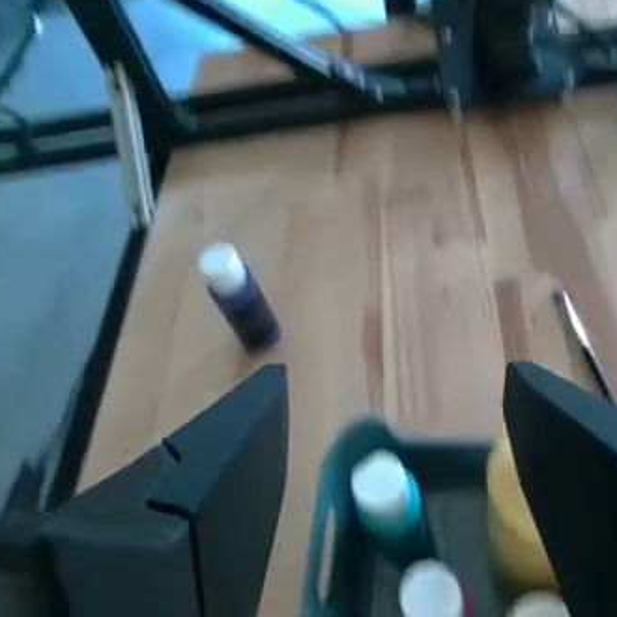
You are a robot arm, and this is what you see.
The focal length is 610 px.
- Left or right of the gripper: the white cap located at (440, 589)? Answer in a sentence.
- From the hand's current position, the white cap located at (440, 589) is to the right.
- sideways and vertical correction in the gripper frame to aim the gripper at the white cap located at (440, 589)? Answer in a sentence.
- The in-plane displacement from the gripper axis to the white cap located at (440, 589) amounts to 2.8 cm to the right and 16.1 cm down.
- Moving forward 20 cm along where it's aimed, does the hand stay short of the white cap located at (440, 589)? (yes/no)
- No.
